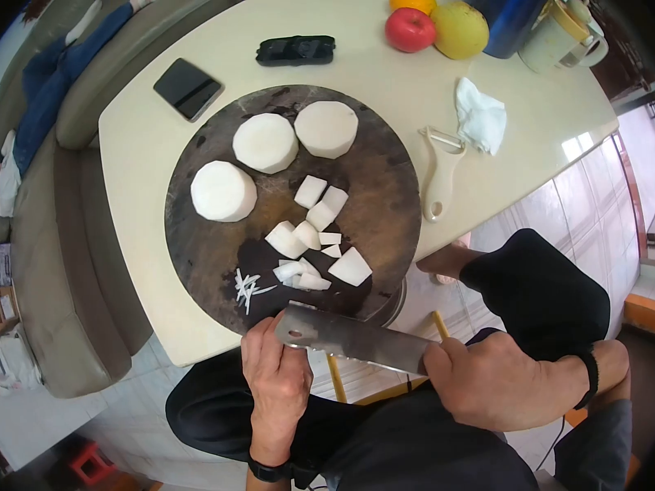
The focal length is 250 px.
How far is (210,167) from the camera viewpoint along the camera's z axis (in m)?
0.23

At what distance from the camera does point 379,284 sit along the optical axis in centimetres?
25.8

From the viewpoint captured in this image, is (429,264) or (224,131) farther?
(429,264)

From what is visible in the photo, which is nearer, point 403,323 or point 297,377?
point 297,377

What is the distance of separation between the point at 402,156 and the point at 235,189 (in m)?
0.18

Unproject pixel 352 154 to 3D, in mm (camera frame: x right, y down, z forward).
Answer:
(28, -98, 258)

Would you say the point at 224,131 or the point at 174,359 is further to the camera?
the point at 174,359

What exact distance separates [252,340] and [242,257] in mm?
96

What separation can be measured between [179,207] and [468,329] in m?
0.89

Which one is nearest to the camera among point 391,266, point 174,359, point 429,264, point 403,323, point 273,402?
point 273,402

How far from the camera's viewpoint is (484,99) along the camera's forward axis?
0.870 feet

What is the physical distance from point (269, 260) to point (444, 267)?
40.7cm

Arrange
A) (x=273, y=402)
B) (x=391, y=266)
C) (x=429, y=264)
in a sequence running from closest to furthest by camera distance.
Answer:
(x=273, y=402) → (x=391, y=266) → (x=429, y=264)

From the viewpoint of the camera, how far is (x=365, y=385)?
0.78 m

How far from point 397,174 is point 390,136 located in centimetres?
4.5

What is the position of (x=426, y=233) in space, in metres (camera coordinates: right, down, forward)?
(0.122, -0.016, 0.293)

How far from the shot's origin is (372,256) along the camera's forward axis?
26.1cm

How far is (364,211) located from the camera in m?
0.26

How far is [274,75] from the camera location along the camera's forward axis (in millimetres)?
307

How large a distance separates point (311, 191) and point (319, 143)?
0.172ft

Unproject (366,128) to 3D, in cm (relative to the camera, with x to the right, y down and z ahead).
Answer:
(4.4, -13.0, 25.6)

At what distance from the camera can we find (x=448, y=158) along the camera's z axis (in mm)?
271

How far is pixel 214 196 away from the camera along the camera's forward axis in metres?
0.23
